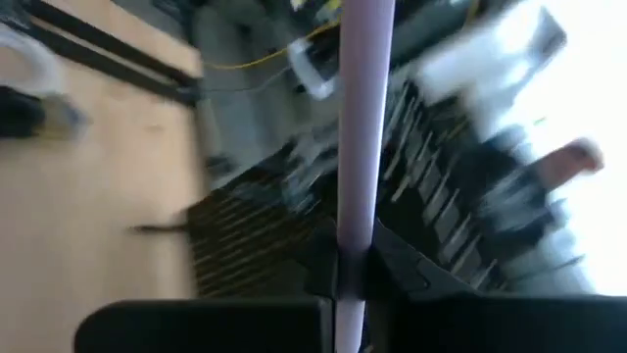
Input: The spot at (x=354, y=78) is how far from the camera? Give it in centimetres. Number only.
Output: 6.8
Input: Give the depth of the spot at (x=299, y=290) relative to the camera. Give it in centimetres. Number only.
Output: 6.0
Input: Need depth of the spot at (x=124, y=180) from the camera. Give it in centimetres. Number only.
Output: 48.0
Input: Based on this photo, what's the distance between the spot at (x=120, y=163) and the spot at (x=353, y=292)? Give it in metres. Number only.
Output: 0.514
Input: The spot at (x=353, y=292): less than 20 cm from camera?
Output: Yes.
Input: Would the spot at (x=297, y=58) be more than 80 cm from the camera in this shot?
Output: Yes.
